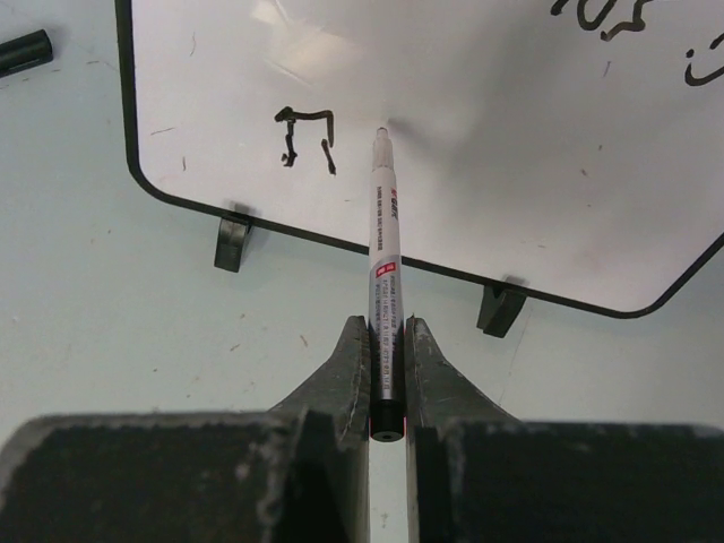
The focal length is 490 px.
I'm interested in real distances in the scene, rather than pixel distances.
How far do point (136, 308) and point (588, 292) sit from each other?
0.817 feet

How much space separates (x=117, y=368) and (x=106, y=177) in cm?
10.3

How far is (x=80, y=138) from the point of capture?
273 millimetres

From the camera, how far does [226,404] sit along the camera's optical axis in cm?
26.6

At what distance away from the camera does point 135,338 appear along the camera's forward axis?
0.868ft

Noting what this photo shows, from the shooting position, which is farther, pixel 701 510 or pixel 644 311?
pixel 644 311

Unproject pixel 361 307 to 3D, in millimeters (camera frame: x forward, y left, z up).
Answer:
(280, 0, -20)

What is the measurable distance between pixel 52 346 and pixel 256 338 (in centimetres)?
10.2

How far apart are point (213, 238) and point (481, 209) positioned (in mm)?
147

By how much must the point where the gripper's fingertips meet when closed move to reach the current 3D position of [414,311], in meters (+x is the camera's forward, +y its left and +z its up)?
(0.135, -0.022, -0.006)

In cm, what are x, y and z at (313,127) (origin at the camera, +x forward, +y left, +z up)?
(21.5, 2.1, 6.3)

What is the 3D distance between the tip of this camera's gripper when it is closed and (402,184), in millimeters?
102

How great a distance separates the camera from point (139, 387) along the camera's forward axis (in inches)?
10.32

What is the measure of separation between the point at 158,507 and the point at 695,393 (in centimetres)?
36.1

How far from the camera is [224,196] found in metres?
0.246

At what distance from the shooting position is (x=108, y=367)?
26.1cm

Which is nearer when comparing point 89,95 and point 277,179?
point 277,179

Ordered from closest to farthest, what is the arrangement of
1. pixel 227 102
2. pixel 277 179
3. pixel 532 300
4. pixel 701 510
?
pixel 701 510 < pixel 227 102 < pixel 277 179 < pixel 532 300

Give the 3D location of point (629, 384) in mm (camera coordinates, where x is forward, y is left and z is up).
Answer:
(296, -170, -71)

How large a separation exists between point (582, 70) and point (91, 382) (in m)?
0.276

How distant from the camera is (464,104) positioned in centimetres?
20.1

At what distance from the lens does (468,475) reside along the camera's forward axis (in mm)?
32

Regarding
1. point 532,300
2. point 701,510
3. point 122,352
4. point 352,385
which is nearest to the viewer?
point 701,510

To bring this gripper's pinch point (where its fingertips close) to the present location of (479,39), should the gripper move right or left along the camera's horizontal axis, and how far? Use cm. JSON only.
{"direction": "right", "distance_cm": 3.6}

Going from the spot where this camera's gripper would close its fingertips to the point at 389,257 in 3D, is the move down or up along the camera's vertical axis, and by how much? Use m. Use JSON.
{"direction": "up", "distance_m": 0.022}

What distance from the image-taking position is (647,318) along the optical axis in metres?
0.303

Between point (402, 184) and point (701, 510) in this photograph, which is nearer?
point (701, 510)
